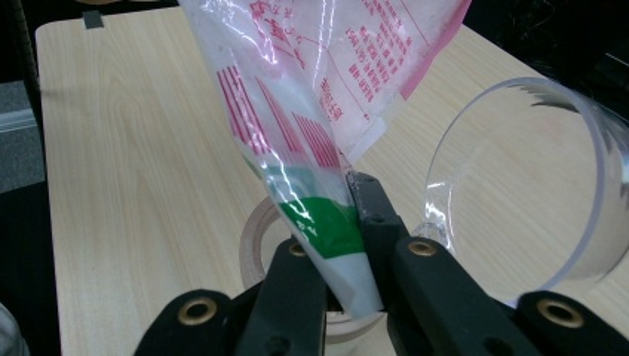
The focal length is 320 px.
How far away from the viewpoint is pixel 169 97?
0.348 metres

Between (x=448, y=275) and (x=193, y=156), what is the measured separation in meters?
0.275

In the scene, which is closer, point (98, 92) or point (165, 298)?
point (165, 298)

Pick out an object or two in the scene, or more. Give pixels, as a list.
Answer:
- wooden ring (255,238)

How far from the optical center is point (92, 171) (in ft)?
0.916

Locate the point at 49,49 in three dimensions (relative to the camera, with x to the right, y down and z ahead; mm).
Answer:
(-315, -155, 381)

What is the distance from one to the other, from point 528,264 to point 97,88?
0.452 m

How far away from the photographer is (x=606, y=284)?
25.7cm

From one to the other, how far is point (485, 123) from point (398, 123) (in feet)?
0.737

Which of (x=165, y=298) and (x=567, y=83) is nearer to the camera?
(x=165, y=298)

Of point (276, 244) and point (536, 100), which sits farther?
point (276, 244)

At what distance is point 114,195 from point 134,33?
0.264m

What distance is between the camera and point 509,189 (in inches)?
12.21

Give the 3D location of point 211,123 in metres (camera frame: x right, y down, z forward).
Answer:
(-0.104, -0.056, 0.328)

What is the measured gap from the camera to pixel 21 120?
110.3cm

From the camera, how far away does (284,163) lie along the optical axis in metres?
0.077

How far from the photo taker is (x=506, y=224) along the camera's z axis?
0.931 ft

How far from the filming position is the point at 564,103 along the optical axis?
0.108 meters
